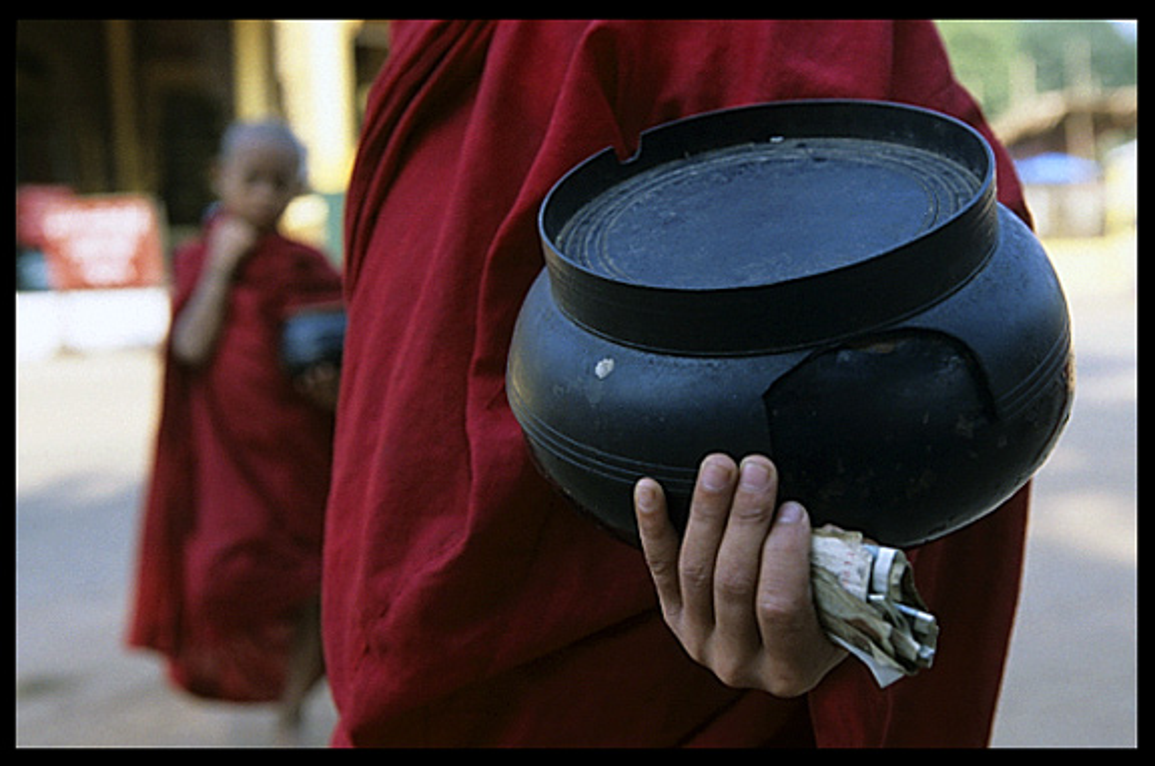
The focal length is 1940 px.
What does the black alms bowl @ (797, 321) measure lengthwise? ~241 mm.
Can you measure the black alms bowl @ (797, 321) to the crumpled paper @ (871, 604)? ~125 mm.
